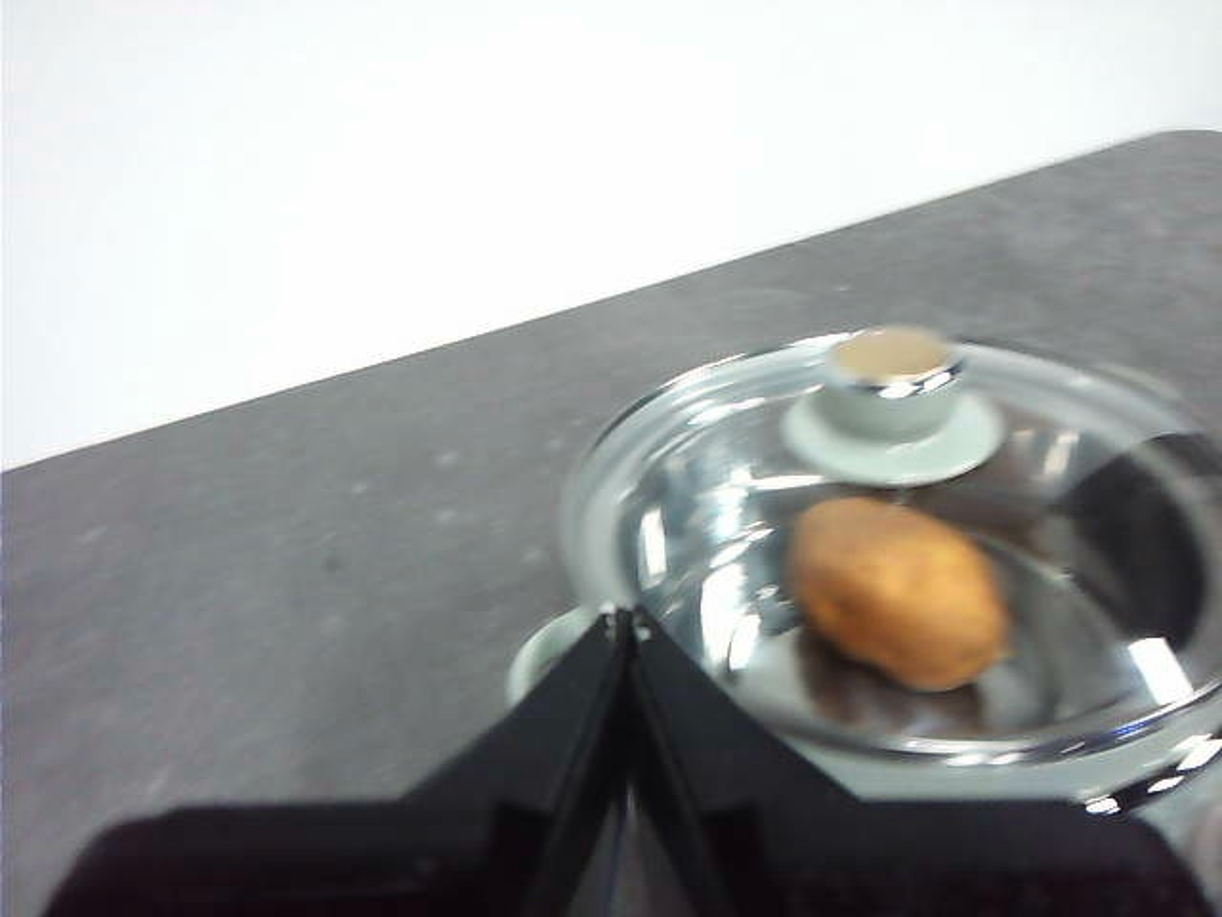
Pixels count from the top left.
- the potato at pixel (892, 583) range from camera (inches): 13
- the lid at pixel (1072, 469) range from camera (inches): 14
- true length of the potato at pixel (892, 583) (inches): 4
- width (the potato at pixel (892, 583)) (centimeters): 7
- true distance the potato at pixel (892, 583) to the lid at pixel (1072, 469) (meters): 0.10
